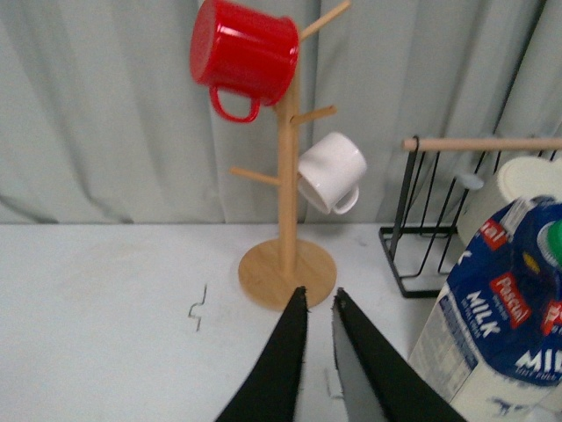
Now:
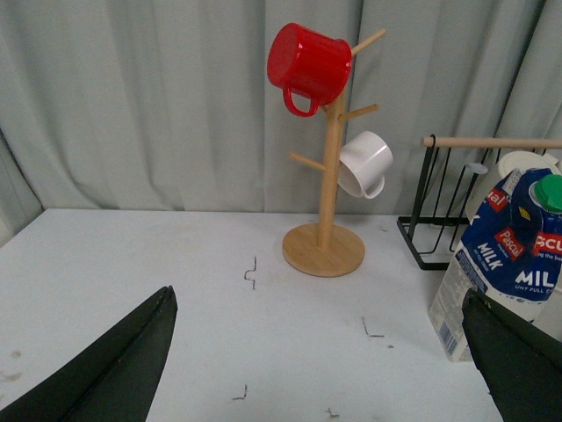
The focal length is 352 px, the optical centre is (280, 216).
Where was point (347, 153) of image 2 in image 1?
[307, 162]
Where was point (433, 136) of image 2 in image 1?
[416, 138]
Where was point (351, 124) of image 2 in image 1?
[317, 123]
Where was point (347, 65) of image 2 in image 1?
[291, 52]
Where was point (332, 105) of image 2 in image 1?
[281, 106]
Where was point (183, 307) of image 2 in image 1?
[106, 359]
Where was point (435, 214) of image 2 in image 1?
[424, 223]
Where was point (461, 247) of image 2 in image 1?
[446, 292]
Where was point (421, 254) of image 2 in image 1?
[403, 279]
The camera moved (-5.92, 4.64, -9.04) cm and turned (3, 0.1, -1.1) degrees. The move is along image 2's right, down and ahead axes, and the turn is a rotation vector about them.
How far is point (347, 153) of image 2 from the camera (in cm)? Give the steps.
Same point in image 1: (307, 162)
Lens distortion: small
Corrected for the turn = (307, 162) rotated by (-3, -0.1, 1.1) degrees = (307, 181)
Parallax in x = 307 - 347 = -40 px
Pixels from centre = 307 - 280 = 27 px
Depth = (focal length * move right - pixels from centre * move ahead) / parallax = (352 * (-5.92) - 27 * (-9.04)) / (-40) = (-2083.84 - (-244.08)) / (-40) = -1839.76 / (-40) = 46.0 cm
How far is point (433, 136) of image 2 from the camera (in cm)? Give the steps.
Same point in image 1: (416, 138)
Lens distortion: small
Corrected for the turn = (416, 138) rotated by (-3, -0.1, 1.1) degrees = (415, 160)
Parallax in y = 160 - 136 = 24 px
Pixels from centre = 160 - 216 = -56 px
Depth = (focal length * move down - pixels from centre * move ahead) / parallax = (352 * 4.64 - (-56) * (-9.04)) / 24 = (1633.28 - 506.24) / 24 = 1127.04 / 24 = 47.0 cm
